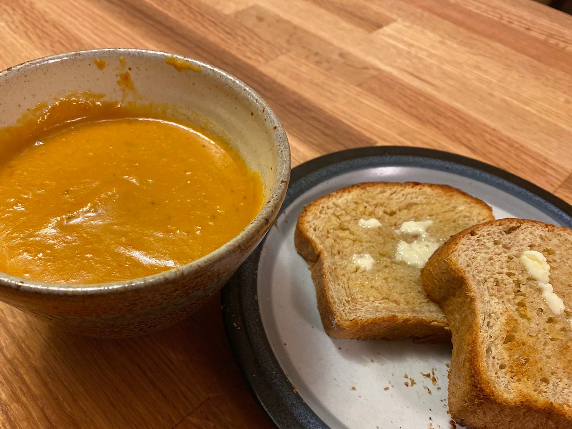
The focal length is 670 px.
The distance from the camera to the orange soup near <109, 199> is 28.1 cm.
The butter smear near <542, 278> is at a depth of 31.6 cm.
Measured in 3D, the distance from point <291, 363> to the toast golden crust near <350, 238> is 8.9 cm.
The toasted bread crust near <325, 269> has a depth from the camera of 32.2 cm.
